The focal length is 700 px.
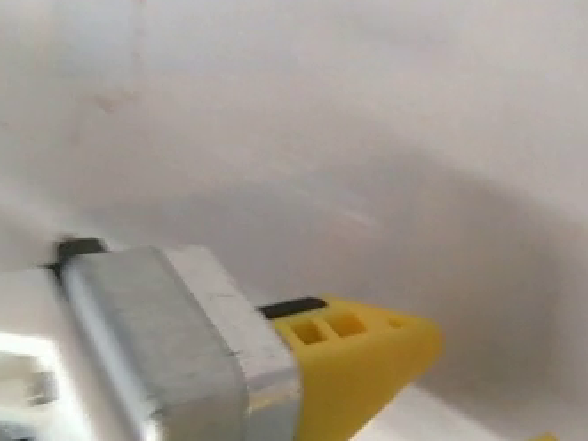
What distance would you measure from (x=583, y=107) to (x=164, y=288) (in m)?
0.129

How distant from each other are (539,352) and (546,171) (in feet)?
0.185

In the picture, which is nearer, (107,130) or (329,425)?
(329,425)

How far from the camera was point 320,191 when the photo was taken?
26.1cm

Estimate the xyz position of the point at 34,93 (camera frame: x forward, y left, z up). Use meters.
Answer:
(0.391, 0.133, 0.064)

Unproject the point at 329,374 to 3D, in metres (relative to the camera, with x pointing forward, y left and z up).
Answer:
(0.193, -0.010, -0.043)

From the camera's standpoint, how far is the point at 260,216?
0.939 ft

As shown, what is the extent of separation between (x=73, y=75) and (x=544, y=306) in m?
0.258

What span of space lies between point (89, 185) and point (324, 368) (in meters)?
0.220

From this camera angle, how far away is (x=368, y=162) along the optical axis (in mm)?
242

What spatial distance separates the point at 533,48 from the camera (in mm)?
193

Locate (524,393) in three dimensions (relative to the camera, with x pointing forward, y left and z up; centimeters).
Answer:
(21.3, -7.4, -5.5)

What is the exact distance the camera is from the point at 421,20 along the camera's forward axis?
8.57 inches

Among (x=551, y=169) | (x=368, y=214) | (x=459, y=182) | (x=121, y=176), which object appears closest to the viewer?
(x=551, y=169)

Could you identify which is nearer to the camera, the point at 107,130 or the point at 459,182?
the point at 459,182

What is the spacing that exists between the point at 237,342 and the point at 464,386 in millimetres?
144

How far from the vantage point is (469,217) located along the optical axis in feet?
0.712

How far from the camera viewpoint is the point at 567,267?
0.643 feet

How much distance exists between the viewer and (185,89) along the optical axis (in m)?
0.304

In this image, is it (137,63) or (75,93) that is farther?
(75,93)

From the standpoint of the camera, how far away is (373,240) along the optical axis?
0.247m

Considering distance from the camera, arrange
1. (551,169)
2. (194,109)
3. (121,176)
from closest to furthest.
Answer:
1. (551,169)
2. (194,109)
3. (121,176)

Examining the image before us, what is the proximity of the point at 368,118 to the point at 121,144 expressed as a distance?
14.9 centimetres
